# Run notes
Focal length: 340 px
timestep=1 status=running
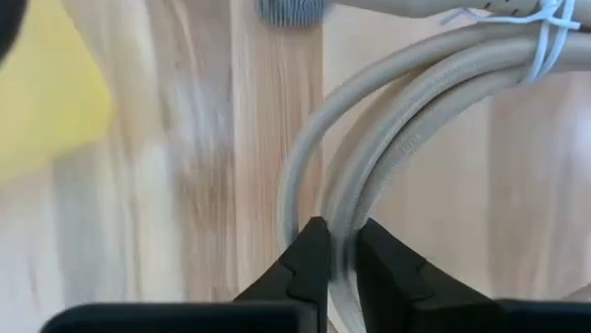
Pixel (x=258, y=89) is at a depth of 173 mm.
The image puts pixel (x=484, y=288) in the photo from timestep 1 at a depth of 188 mm.
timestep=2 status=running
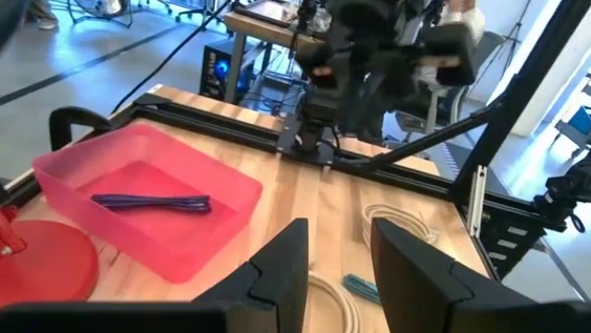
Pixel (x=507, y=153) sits 3503 mm from the camera.
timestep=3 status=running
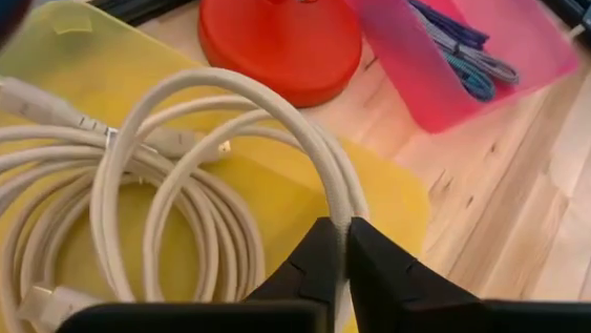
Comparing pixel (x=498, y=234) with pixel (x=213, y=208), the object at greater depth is pixel (x=498, y=234).
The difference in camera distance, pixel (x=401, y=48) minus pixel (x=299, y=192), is 51 mm.
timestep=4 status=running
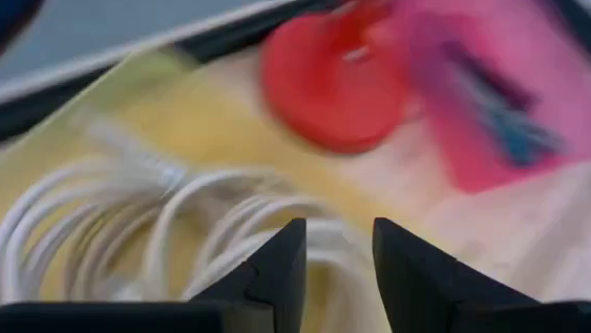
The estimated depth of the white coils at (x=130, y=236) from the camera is 232 mm.
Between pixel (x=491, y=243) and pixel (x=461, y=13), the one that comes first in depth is pixel (x=491, y=243).
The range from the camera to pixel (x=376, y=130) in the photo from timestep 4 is 305 mm.
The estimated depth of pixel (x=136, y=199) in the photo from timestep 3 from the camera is 228 mm.
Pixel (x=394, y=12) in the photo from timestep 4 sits 406 mm from the camera.
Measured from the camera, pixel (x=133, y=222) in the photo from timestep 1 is 177 mm away.
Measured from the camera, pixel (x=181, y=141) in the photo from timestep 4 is 274 mm away.
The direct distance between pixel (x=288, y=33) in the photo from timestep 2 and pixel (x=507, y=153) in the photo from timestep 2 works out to 2902 mm.
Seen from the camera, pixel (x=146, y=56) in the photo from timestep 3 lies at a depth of 237 mm.
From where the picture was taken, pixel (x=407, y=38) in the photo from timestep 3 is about 304 mm away.
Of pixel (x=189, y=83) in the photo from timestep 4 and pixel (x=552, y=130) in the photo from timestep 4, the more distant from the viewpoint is pixel (x=552, y=130) in the photo from timestep 4.
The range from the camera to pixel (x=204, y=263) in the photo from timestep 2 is 446 mm.
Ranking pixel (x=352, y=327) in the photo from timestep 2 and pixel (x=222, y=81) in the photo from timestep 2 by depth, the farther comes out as pixel (x=222, y=81) in the photo from timestep 2.
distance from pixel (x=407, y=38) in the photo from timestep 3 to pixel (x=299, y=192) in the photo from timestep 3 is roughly 172 mm
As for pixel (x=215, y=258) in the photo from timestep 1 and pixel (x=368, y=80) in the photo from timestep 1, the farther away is pixel (x=215, y=258) in the photo from timestep 1.
